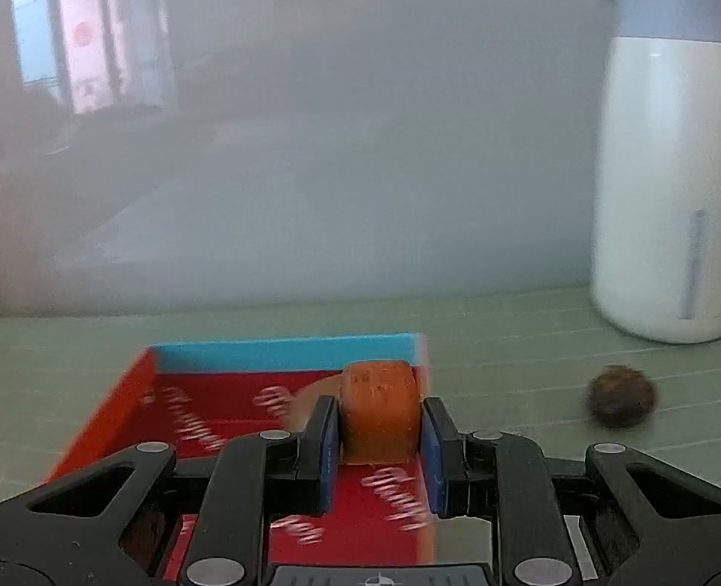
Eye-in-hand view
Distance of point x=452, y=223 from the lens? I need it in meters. 0.475
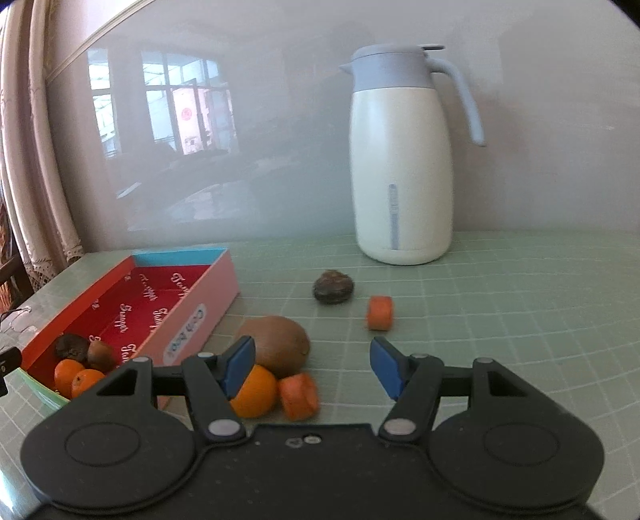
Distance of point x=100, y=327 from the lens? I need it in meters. 0.302
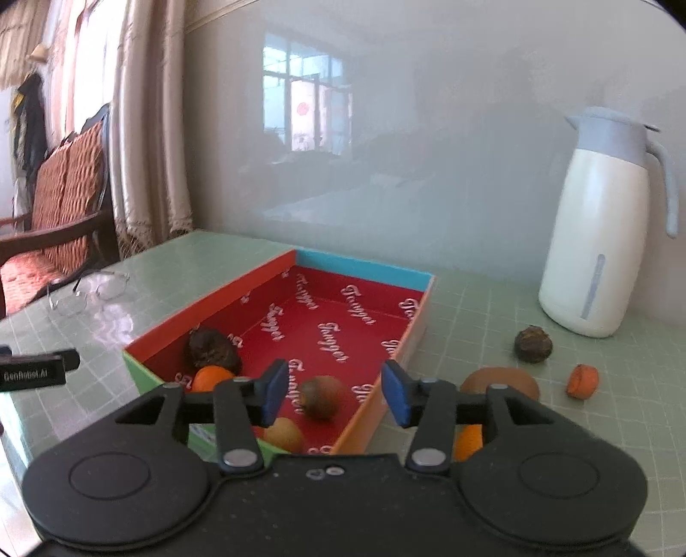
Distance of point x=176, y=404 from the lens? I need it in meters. 0.075
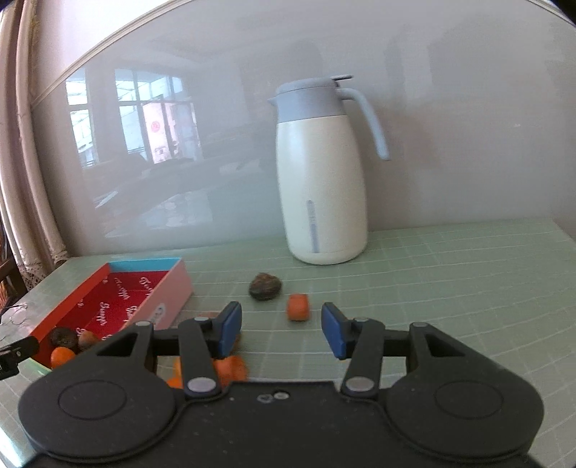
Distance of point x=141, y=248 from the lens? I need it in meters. 0.620
